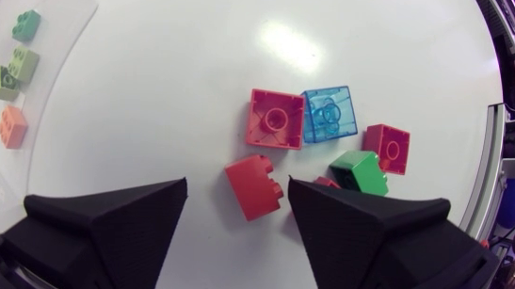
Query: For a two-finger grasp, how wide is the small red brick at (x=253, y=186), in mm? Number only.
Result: 21
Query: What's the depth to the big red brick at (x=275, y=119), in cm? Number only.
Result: 12.5
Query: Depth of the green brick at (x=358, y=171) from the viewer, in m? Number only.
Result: 0.109
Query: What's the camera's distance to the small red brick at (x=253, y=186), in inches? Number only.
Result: 4.2
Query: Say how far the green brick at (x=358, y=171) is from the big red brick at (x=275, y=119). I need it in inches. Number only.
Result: 2.3
